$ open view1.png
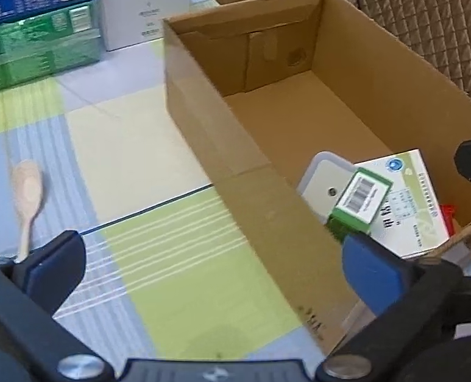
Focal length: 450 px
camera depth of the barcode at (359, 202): 32 centimeters
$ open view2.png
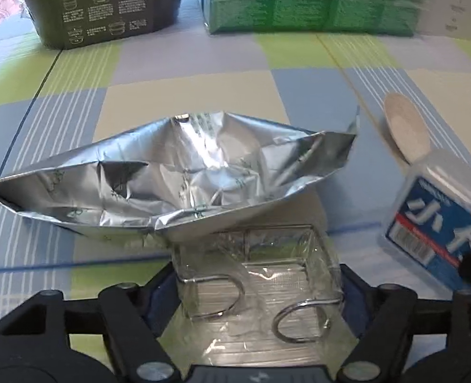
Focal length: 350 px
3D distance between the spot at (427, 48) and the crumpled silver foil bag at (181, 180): 38 centimeters
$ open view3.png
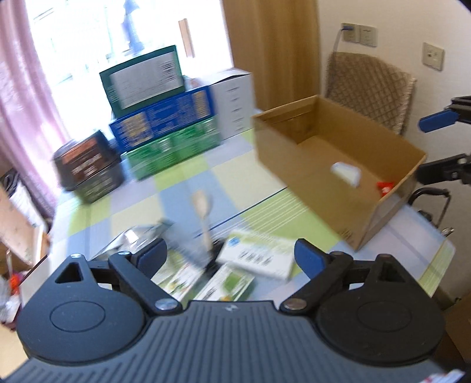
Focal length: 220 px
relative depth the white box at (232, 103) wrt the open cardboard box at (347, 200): 31 centimeters
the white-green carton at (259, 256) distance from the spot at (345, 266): 29 centimeters
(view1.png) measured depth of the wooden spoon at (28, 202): 43 centimeters
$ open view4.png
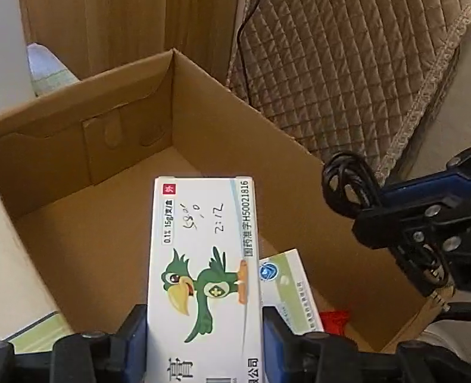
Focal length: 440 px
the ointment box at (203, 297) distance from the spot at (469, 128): 69 centimeters
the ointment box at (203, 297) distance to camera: 14 centimeters
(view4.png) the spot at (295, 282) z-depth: 36 centimeters
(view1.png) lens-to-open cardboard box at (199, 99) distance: 41 centimeters
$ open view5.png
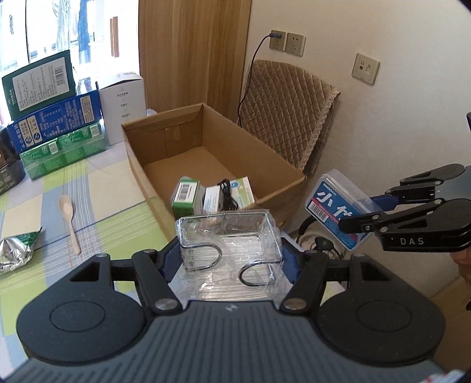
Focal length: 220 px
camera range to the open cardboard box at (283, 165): 37 centimeters
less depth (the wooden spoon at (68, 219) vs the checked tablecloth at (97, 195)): The wooden spoon
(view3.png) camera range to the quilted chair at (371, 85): 67 centimeters
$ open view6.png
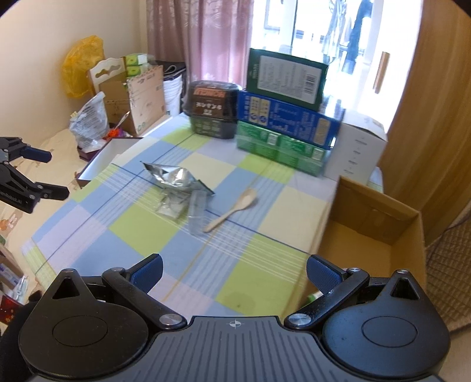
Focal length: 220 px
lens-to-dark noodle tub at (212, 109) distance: 62 centimeters
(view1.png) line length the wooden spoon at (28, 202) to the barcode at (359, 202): 32 centimeters
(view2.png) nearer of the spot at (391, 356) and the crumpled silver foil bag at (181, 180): The spot at (391, 356)
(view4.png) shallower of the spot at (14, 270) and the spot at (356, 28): The spot at (14, 270)
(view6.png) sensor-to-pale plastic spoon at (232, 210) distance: 51 centimeters
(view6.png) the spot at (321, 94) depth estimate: 45 centimeters
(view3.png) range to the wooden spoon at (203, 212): 46 centimeters
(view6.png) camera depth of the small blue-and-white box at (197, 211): 45 centimeters
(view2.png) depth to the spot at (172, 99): 27 centimeters
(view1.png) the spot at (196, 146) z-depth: 48 centimeters
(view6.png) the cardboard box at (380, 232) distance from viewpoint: 43 centimeters
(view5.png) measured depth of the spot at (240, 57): 87 centimeters
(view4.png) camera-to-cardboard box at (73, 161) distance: 42 centimeters
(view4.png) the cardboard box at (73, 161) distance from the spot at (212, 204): 31 centimeters
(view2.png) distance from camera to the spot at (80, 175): 14 centimeters
